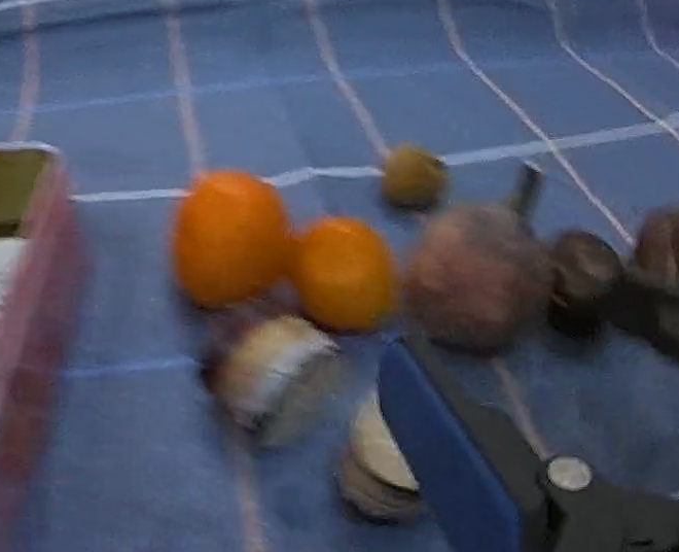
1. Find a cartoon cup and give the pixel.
This image doesn't seem to have a cartoon cup in it.
